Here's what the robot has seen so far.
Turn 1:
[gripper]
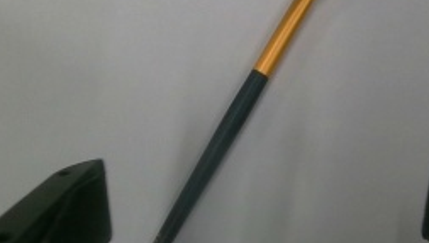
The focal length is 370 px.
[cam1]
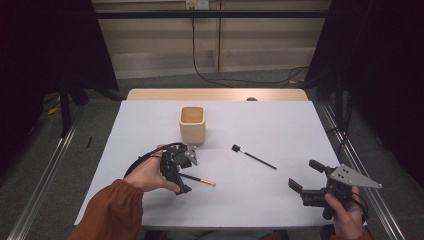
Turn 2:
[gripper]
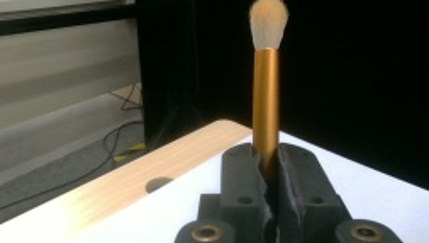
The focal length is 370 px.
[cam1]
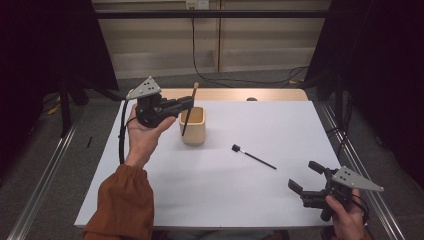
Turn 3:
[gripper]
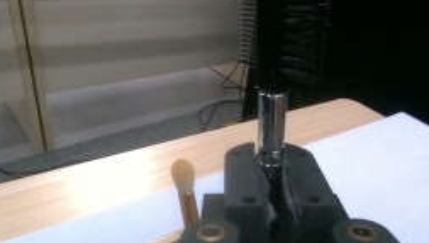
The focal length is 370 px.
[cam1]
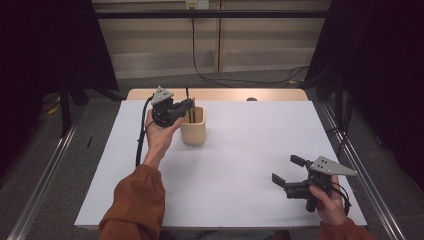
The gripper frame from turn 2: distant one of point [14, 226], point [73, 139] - Point [73, 139]
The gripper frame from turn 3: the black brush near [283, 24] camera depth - 8.3 centimetres
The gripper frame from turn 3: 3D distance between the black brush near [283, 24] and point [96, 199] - 30.9 centimetres
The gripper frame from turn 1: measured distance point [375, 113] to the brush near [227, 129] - 5.8 centimetres
